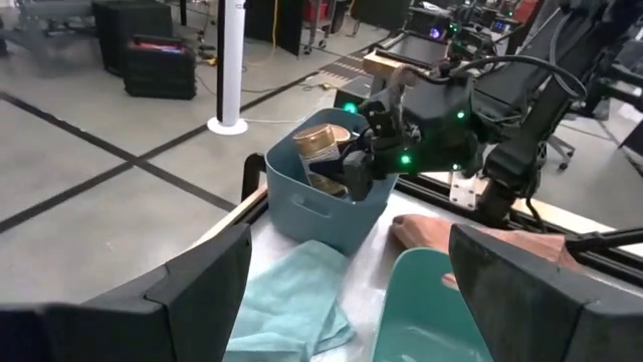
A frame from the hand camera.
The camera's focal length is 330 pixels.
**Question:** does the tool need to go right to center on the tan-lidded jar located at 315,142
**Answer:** no

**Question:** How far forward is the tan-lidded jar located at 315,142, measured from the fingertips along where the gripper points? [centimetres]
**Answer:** 37.9 centimetres

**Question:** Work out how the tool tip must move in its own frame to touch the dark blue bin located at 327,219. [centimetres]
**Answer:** left: 0.7 centimetres, down: 14.2 centimetres, forward: 30.4 centimetres

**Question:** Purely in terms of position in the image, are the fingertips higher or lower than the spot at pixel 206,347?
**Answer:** higher

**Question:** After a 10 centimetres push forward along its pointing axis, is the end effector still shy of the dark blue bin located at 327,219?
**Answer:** yes

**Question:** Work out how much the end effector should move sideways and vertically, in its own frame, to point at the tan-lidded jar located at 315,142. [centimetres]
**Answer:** left: 2.3 centimetres, down: 5.2 centimetres

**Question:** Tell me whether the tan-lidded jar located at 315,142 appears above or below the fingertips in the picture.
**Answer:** above

